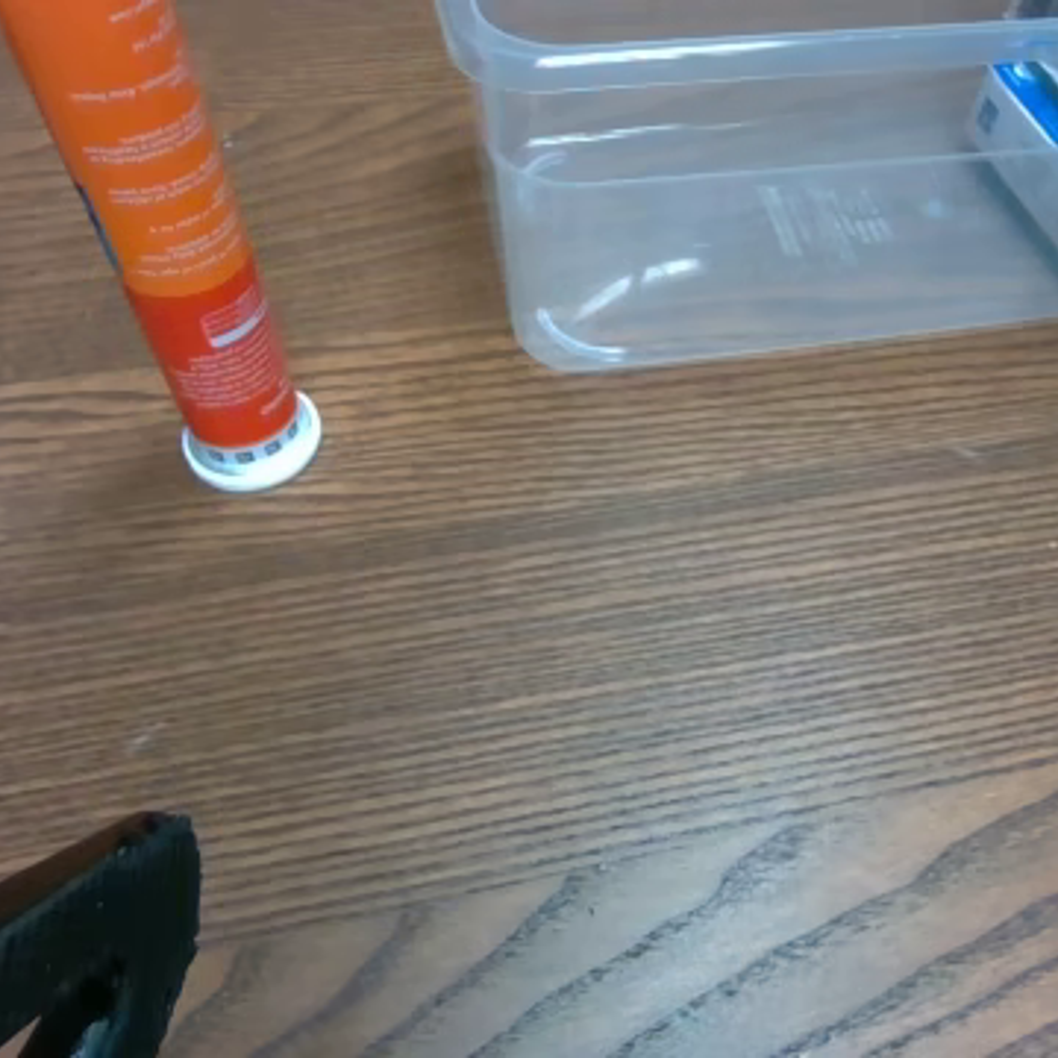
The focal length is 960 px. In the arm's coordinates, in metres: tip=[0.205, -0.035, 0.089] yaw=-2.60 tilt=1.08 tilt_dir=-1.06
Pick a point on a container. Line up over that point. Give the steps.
Container: at (753, 201)
Going straight down, the gripper lands at: (608, 1025)
Offset right in the picture ~ 0.028 m
Offset up in the picture ~ 0.170 m
Picture right, in the arm's axes = (cos(yaw), sin(yaw)) = (cos(-2.60), sin(-2.60)) = (-0.857, -0.516)
Picture up, in the arm's axes = (-sin(yaw), cos(yaw)) = (0.516, -0.857)
Move = offset right * picture right + offset up * picture up = 0.028 * (-0.857, -0.516) + 0.170 * (0.516, -0.857) = (0.064, -0.160) m
Goal = tip + move = (0.205, -0.035) + (0.064, -0.160) = (0.269, -0.195) m
Distance to move = sqrt(0.064**2 + (-0.160)**2) = 0.172 m
Lined up already (within 0.02 m)? 0.172 >= 0.02, so no
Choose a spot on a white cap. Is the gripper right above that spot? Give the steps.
White cap: at (230, 468)
Going straight down, the gripper lands at: (608, 1025)
Offset right in the picture ~ -0.098 m
Offset up in the picture ~ 0.122 m
Picture right, in the arm's axes = (cos(yaw), sin(yaw)) = (cos(-2.60), sin(-2.60)) = (-0.857, -0.516)
Picture up, in the arm's axes = (-sin(yaw), cos(yaw)) = (0.516, -0.857)
Move = offset right * picture right + offset up * picture up = -0.098 * (-0.857, -0.516) + 0.122 * (0.516, -0.857) = (0.147, -0.054) m
Goal = tip + move = (0.205, -0.035) + (0.147, -0.054) = (0.352, -0.089) m
Distance to move = sqrt(0.147**2 + (-0.054)**2) = 0.157 m
Lined up (within 0.02 m)? 0.157 >= 0.02, so no
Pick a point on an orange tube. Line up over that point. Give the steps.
Orange tube: at (101, 48)
Going straight down, the gripper lands at: (608, 1025)
Offset right in the picture ~ -0.091 m
Offset up in the picture ~ 0.126 m
Picture right, in the arm's axes = (cos(yaw), sin(yaw)) = (cos(-2.60), sin(-2.60)) = (-0.857, -0.516)
Picture up, in the arm's axes = (-sin(yaw), cos(yaw)) = (0.516, -0.857)
Move = offset right * picture right + offset up * picture up = -0.091 * (-0.857, -0.516) + 0.126 * (0.516, -0.857) = (0.143, -0.061) m
Goal = tip + move = (0.205, -0.035) + (0.143, -0.061) = (0.348, -0.096) m
Distance to move = sqrt(0.143**2 + (-0.061)**2) = 0.155 m
Lined up already (within 0.02 m)? 0.155 >= 0.02, so no
